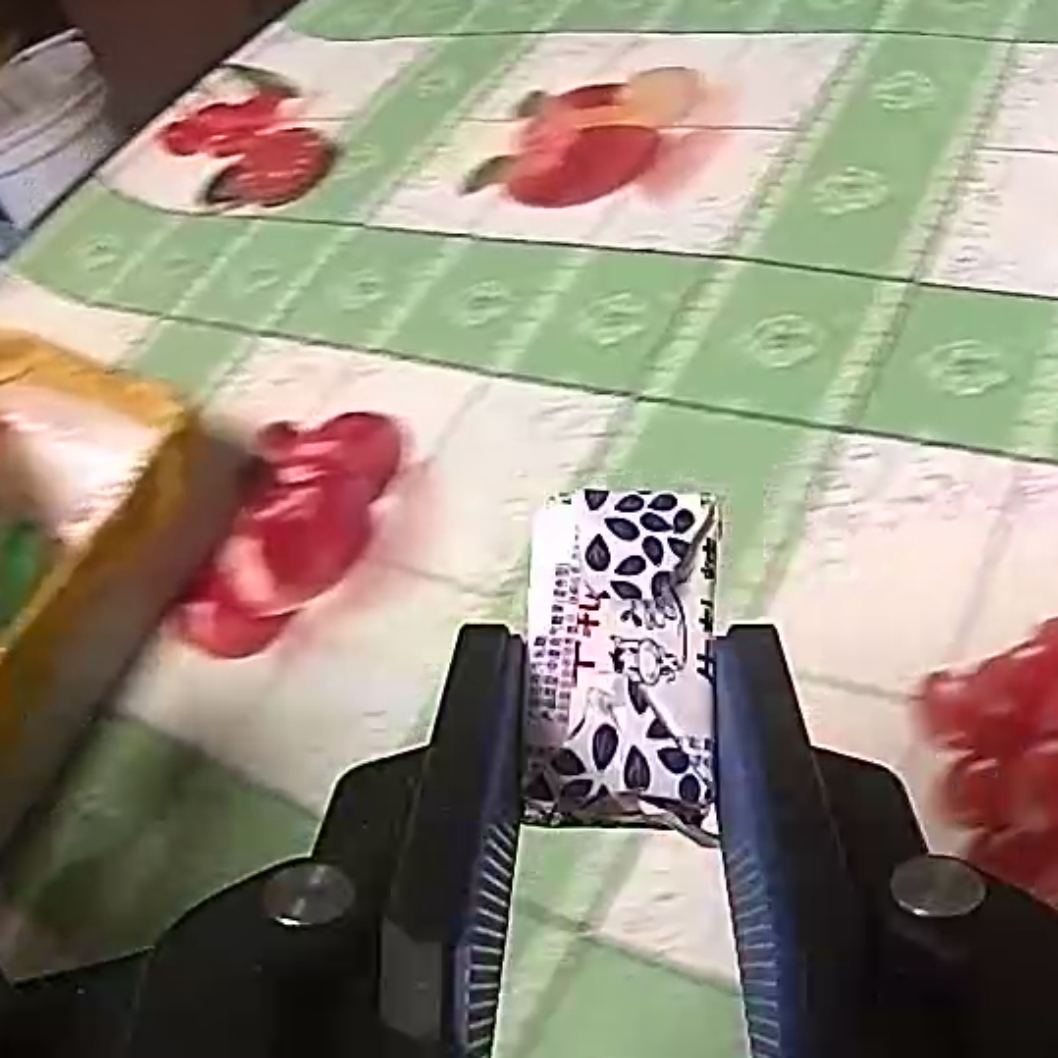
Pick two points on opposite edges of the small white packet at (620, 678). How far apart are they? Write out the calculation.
Physical size ≈ 3.4 cm
Opposite edges: (620, 491), (620, 823)
Apparent size = 823 − 491 = 332 px
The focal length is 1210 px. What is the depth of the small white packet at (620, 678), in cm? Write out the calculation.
Depth = focal length × physical size / apparent size = 1210 × 3.4 / 332 = 12.4 cm
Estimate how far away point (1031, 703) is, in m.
0.221
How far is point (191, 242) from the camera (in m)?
0.455
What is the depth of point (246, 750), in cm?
26.6
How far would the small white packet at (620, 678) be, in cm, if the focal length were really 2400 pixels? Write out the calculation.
Depth = focal length × physical size / apparent size = 2400 × 3.4 / 332 = 24.6 cm
